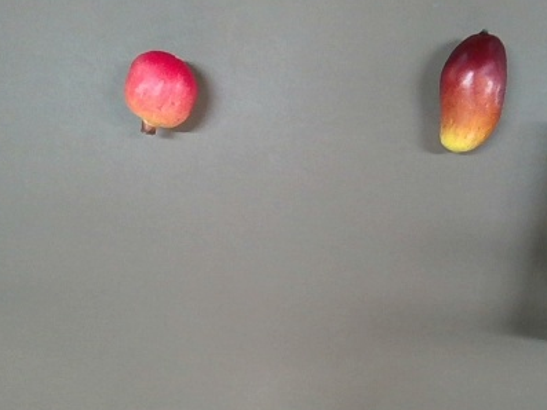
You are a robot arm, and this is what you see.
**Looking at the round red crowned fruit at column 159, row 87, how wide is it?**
Around 7 cm.

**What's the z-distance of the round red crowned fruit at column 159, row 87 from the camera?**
Around 55 cm.

